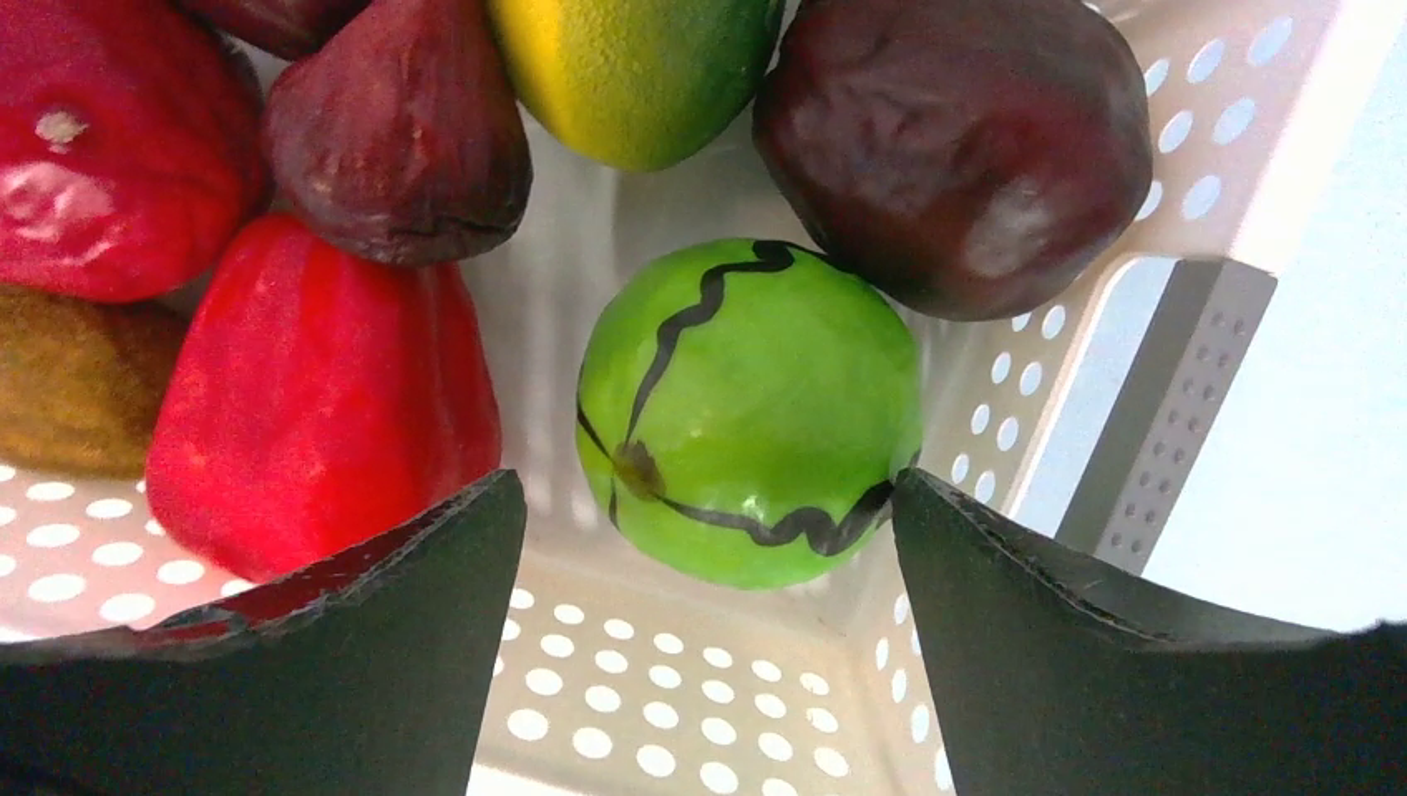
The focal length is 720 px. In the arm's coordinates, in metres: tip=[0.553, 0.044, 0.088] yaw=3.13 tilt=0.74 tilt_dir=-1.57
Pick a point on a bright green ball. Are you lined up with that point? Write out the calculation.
Bright green ball: pixel (749, 427)
Going straight down, the gripper lands at: (706, 483)
Gap right in the picture ≈ 0.009 m
Gap up in the picture ≈ 0.013 m
Picture right, in the arm's axes = (cos(yaw), sin(yaw)) = (cos(3.13), sin(3.13)) = (-1.000, 0.012)
Picture up, in the arm's axes = (-sin(yaw), cos(yaw)) = (-0.012, -1.000)
Move = gap right × picture right + gap up × picture up = 0.009 × (-1.000, 0.012) + 0.013 × (-0.012, -1.000) = (-0.009, -0.013) m
New position = tip + move = (0.553, 0.044) + (-0.009, -0.013) = (0.544, 0.031) m
Length of the move = √((-0.009)² + (-0.013)²) = 0.016 m
Lined up (within 0.02 m)? 0.016 < 0.02, so yes
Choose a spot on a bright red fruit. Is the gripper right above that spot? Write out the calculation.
Bright red fruit: pixel (329, 410)
Going straight down, the gripper lands at: (706, 483)
Gap right in the picture ≈ -0.081 m
Gap up in the picture ≈ 0.014 m
Picture right, in the arm's axes = (cos(yaw), sin(yaw)) = (cos(3.13), sin(3.13)) = (-1.000, 0.012)
Picture up, in the arm's axes = (-sin(yaw), cos(yaw)) = (-0.012, -1.000)
Move = gap right × picture right + gap up × picture up = -0.081 × (-1.000, 0.012) + 0.014 × (-0.012, -1.000) = (0.081, -0.015) m
New position = tip + move = (0.553, 0.044) + (0.081, -0.015) = (0.634, 0.029) m
Length of the move = √(0.081² + (-0.015)²) = 0.082 m
Lined up (within 0.02 m)? 0.082 ≥ 0.02, so no
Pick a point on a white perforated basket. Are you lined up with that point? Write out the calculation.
White perforated basket: pixel (681, 687)
Going straight down, the gripper lands at: (706, 483)
Gap right in the picture ≈ -0.007 m
Gap up in the picture ≈ -0.065 m
Picture right, in the arm's axes = (cos(yaw), sin(yaw)) = (cos(3.13), sin(3.13)) = (-1.000, 0.012)
Picture up, in the arm's axes = (-sin(yaw), cos(yaw)) = (-0.012, -1.000)
Move = gap right × picture right + gap up × picture up = -0.007 × (-1.000, 0.012) + (-0.065) × (-0.012, -1.000) = (0.008, 0.065) m
New position = tip + move = (0.553, 0.044) + (0.008, 0.065) = (0.561, 0.109) m
Length of the move = √(0.008² + 0.065²) = 0.065 m
Lined up (within 0.02 m)? 0.065 ≥ 0.02, so no
